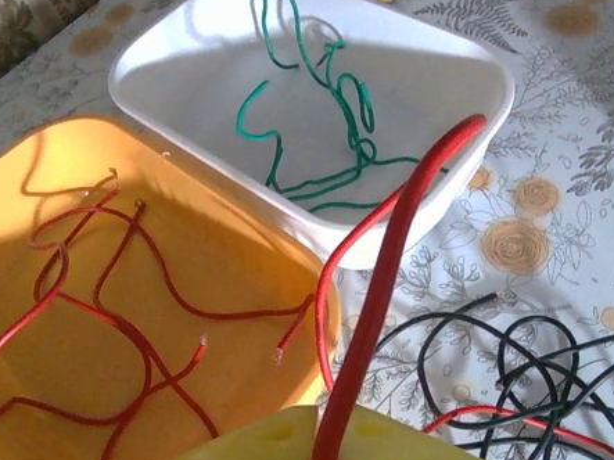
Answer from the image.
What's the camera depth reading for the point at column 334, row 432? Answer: 2.9 inches, roughly.
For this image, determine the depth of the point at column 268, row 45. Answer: Depth: 16.3 inches.
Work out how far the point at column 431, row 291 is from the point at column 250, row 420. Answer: ~4.9 inches
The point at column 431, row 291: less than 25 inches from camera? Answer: yep
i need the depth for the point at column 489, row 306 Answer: Maybe 11.9 inches.
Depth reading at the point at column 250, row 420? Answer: Close to 11.2 inches.
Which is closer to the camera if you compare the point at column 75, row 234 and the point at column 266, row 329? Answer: The point at column 266, row 329.
